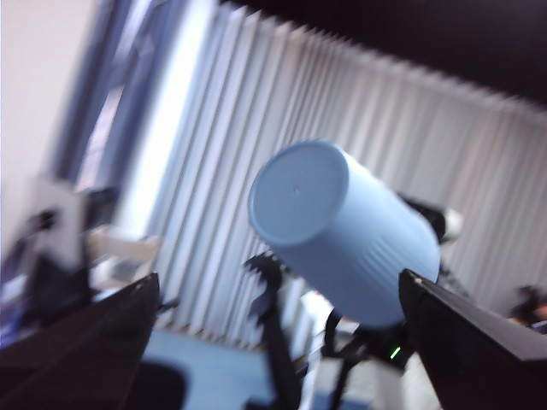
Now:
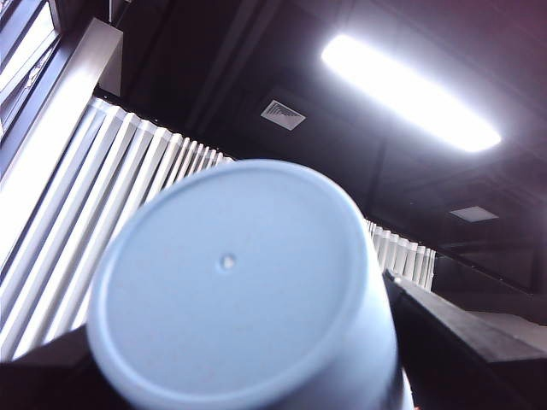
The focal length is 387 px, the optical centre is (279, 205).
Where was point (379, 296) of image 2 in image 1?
moved
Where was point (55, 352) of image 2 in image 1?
on the gripper
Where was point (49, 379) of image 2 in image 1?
on the gripper
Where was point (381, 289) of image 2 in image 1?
moved
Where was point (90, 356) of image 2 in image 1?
on the gripper
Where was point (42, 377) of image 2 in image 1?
on the gripper
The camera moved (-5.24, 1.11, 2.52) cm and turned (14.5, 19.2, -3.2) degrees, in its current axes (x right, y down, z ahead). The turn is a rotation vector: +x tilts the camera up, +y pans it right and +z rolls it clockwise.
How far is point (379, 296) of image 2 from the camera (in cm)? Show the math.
In image 1: it moved, so can't triangulate
Depth by eye ≈ 8.1 cm
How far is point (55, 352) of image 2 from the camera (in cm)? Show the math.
In image 1: it moves with the camera, so can't triangulate
Depth by eye ≈ 8.1 cm
